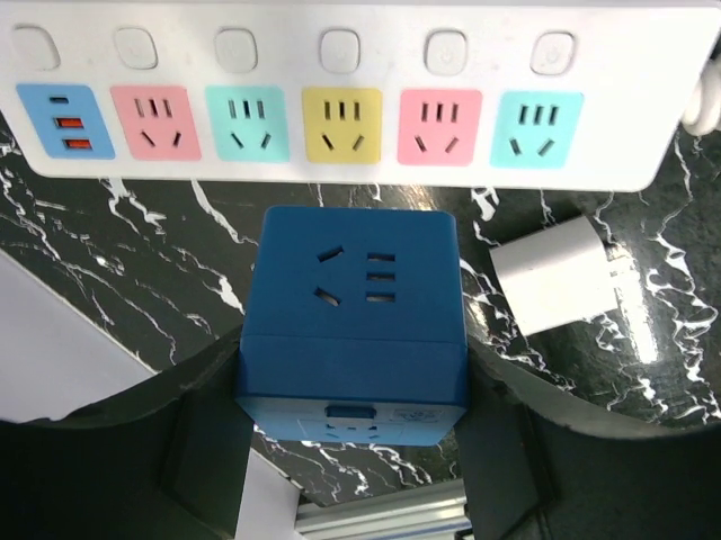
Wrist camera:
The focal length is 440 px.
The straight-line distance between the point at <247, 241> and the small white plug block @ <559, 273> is 18.1 cm.
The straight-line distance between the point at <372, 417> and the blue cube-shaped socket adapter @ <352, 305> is 2.9 cm.
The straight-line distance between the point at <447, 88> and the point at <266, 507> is 50.4 cm.
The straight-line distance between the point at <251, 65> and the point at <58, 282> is 22.5 cm.
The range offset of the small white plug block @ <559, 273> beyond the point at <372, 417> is 12.5 cm.
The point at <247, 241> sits 27.1 cm from the camera.
